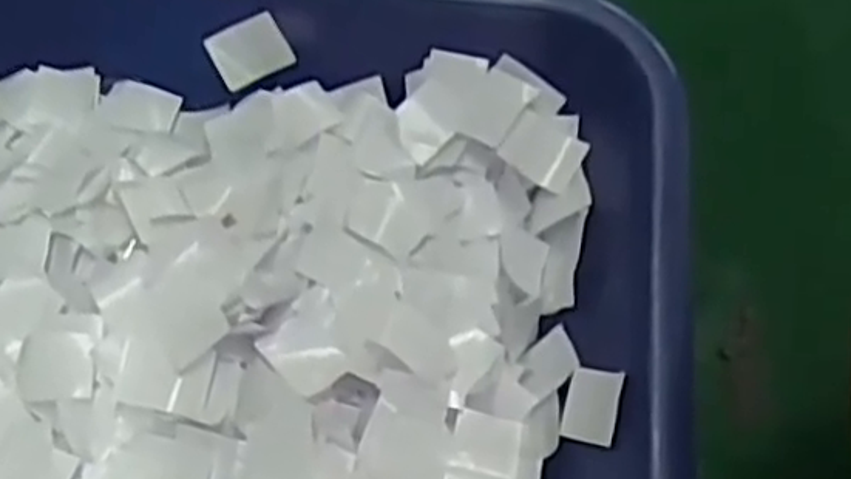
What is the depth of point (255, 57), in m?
0.266
